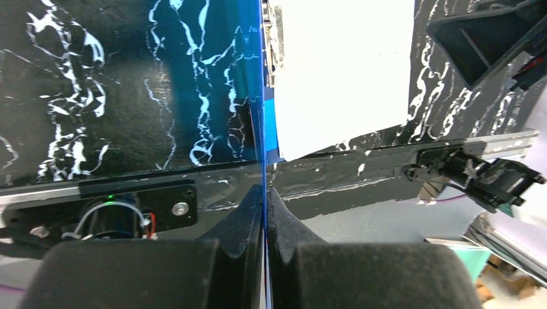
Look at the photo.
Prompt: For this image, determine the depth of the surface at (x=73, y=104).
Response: 0.266 metres

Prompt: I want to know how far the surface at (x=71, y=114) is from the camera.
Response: 0.269 metres

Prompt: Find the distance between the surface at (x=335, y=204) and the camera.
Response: 0.490 metres

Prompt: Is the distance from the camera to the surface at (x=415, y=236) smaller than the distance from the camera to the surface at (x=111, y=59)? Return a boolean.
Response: False

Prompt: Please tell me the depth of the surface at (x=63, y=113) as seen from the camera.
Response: 0.266 metres

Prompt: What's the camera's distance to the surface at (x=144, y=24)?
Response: 0.259 metres

